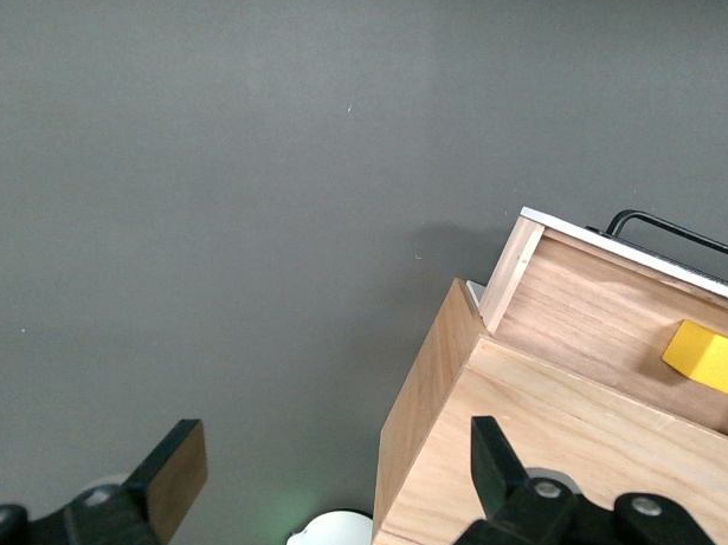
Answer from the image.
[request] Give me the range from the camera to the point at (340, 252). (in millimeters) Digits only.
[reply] 605
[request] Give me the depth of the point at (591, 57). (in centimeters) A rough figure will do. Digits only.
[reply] 53
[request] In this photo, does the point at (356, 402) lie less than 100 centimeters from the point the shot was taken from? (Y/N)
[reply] Y.
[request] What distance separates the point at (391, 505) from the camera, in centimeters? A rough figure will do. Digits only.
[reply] 46
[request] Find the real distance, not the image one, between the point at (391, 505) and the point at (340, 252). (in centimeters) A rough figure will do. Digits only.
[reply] 31
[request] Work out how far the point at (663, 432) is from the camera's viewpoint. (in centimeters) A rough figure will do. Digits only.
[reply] 40
